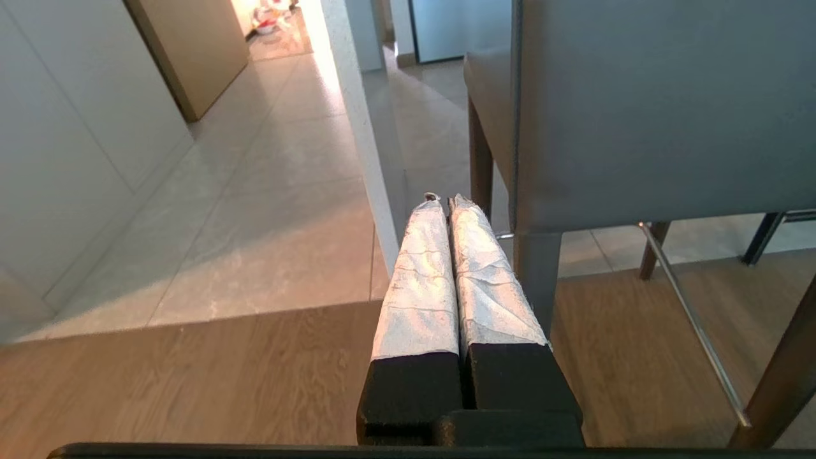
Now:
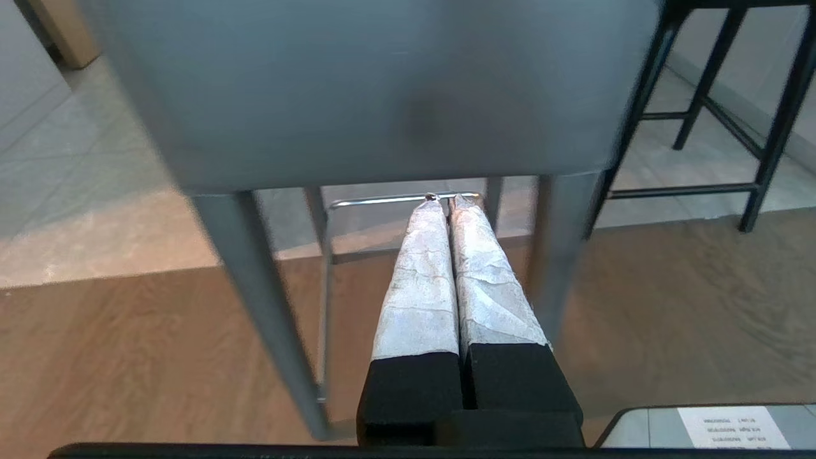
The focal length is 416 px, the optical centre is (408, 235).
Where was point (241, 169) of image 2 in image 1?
[599, 209]
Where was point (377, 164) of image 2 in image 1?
[732, 200]
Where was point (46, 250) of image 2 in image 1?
[205, 288]
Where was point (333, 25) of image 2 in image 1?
[764, 70]
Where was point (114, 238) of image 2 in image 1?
[264, 275]
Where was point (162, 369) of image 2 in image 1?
[342, 404]
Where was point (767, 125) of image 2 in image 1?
out of view
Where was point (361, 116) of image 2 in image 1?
[743, 154]
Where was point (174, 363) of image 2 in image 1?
[352, 397]
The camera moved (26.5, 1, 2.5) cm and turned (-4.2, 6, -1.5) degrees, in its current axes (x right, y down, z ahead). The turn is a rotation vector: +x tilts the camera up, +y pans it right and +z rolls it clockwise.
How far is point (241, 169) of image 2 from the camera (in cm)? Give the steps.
Same point in image 1: (599, 209)
Lens distortion: small
Without the rotation = (599, 209) rotated by (4.2, -6, 1.5) degrees = (551, 184)
Parallax in x = 551 - 241 = 310 px
Pixels from centre = 551 - 408 = 143 px
Depth = (focal length × move right - pixels from centre × move ahead) / parallax = (416 × 26.5 - 143 × 2.5) / 310 = (11024 - 357.5) / 310 = 10666.5 / 310 = 34.4 cm
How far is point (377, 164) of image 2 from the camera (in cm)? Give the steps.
Same point in image 1: (732, 200)
Lens distortion: small
Without the rotation = (732, 200) rotated by (4.2, -6, 1.5) degrees = (670, 180)
Parallax in x = 670 - 377 = 293 px
Pixels from centre = 670 - 408 = 262 px
Depth = (focal length × move right - pixels from centre × move ahead) / parallax = (416 × 26.5 - 262 × 2.5) / 293 = (11024 - 655) / 293 = 10369 / 293 = 35.4 cm
